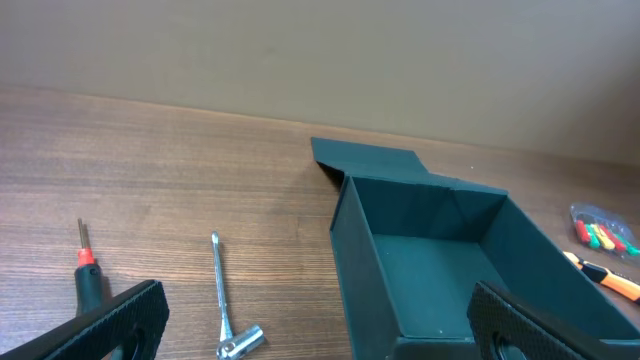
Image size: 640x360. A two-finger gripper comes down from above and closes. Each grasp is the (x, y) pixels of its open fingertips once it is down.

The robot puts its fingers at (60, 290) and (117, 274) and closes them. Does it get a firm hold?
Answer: Yes

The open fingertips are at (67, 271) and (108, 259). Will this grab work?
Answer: Yes

